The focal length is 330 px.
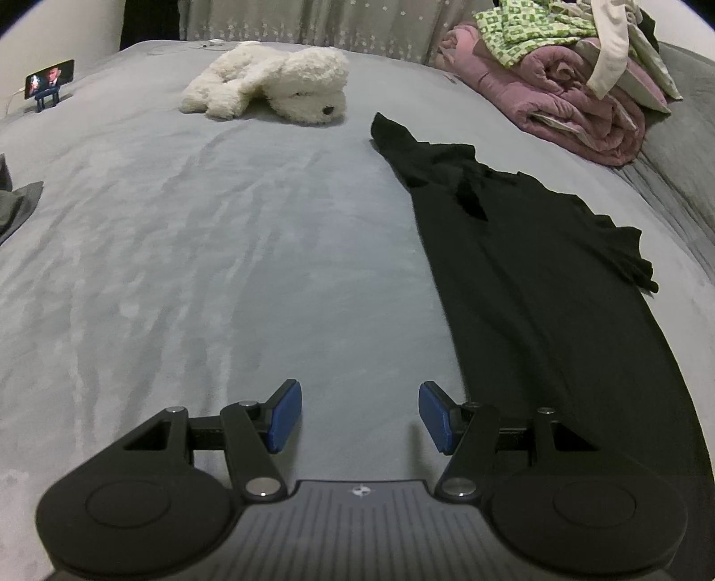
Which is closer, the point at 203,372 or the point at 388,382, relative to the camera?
the point at 203,372

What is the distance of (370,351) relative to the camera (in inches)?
8.27

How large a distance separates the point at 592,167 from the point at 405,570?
1.069 metres

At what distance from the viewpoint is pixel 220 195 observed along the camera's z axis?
0.913 feet

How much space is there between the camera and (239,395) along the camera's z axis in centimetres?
17.0

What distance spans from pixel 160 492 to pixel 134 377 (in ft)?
0.451

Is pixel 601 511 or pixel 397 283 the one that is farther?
pixel 397 283

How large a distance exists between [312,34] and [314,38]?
37 mm

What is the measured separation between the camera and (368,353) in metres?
0.209

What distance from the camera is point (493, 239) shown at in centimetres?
32.0

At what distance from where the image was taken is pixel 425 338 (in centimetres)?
22.6

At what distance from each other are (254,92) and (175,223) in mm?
286

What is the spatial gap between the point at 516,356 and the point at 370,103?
555 millimetres

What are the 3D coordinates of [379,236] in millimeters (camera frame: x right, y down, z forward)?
(16, -62, 287)

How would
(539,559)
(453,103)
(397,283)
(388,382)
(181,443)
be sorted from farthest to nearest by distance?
1. (453,103)
2. (397,283)
3. (388,382)
4. (181,443)
5. (539,559)

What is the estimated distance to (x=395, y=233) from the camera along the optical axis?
0.294 m

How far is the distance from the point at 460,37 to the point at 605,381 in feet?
6.841

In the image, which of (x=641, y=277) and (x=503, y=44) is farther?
(x=503, y=44)

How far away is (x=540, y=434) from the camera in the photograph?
0.250 feet

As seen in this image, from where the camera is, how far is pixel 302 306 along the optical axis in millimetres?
220

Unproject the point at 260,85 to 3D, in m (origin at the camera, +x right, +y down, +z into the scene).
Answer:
(-0.144, -0.317, 0.380)

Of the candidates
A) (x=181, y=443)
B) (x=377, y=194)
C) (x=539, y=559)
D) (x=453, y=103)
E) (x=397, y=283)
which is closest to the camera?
(x=539, y=559)

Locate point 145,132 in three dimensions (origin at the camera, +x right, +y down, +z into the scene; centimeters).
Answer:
(-30.5, -24.8, 34.7)
